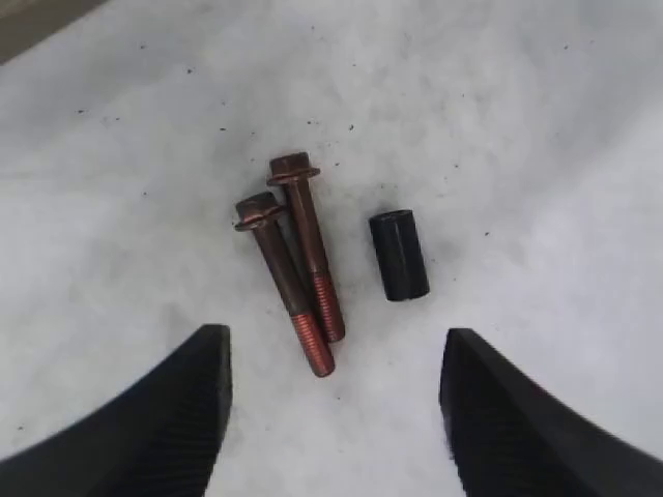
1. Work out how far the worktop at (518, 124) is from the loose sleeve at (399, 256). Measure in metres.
About 0.084 metres.
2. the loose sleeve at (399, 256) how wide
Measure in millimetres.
About 17 millimetres.
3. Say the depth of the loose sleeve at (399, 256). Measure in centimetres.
About 19.9 centimetres.
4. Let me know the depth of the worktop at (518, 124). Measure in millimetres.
About 227 millimetres.
